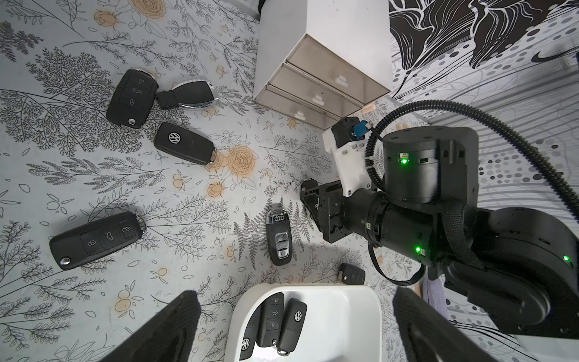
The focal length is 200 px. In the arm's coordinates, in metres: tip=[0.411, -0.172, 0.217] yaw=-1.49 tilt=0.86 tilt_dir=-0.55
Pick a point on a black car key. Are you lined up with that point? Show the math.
Black car key: at (87, 243)
Spot straight below the gripper: (203, 251)
Error right in the picture ≈ -0.106 m
Error up in the picture ≈ 0.016 m
Picture right, in the arm's axes = (cos(yaw), sin(yaw)) = (cos(-1.49), sin(-1.49)) = (0.081, -0.997)
Picture up, in the arm's axes = (-sin(yaw), cos(yaw)) = (0.997, 0.081)
Move = error right * picture right + error up * picture up = -0.106 * (0.081, -0.997) + 0.016 * (0.997, 0.081) = (0.007, 0.107) m
New position = tip + move = (0.411, -0.172) + (0.007, 0.107) = (0.418, -0.065) m
Length of the move = sqrt(0.007^2 + 0.107^2) = 0.107 m
Lined up (within 0.02 m)? 0.107 >= 0.02, so no
